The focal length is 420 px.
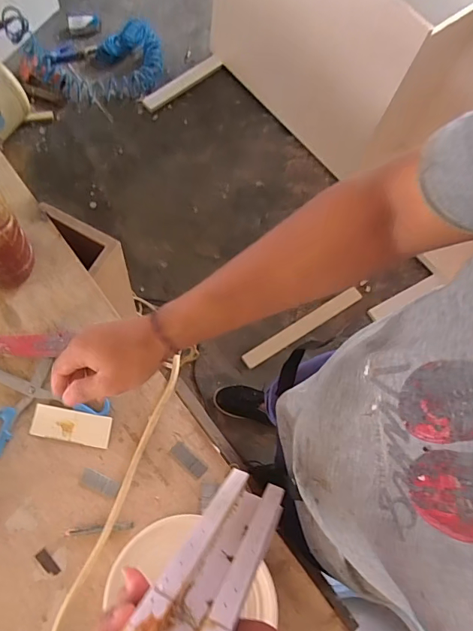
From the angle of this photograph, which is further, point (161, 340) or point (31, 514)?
point (31, 514)

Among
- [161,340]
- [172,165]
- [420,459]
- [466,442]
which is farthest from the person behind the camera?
[172,165]

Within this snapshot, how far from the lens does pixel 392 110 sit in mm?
1650

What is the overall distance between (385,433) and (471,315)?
112 millimetres

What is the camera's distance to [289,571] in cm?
46.4

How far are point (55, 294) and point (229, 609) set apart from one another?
1.511 feet

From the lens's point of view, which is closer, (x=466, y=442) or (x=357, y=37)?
(x=466, y=442)

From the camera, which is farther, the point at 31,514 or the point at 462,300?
the point at 31,514

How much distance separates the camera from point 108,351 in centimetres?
37.2

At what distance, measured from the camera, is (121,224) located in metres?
1.606

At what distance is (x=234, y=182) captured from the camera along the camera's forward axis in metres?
1.745

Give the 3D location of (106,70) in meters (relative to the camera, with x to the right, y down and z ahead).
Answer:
(-0.581, -1.002, 1.910)

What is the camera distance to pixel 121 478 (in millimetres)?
479

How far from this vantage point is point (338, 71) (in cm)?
163.8

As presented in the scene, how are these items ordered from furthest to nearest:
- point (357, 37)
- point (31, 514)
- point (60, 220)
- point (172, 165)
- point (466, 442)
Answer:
point (172, 165) → point (357, 37) → point (60, 220) → point (31, 514) → point (466, 442)

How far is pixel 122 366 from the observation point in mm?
374

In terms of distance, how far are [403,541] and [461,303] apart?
15.5cm

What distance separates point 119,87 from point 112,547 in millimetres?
1859

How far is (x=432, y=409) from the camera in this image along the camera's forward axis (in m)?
0.290

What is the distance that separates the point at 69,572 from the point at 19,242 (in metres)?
0.407

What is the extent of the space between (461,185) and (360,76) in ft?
4.907

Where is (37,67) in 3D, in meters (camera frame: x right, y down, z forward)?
(-0.819, -0.959, 1.762)

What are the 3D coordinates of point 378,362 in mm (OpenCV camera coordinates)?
(104, 42, 342)
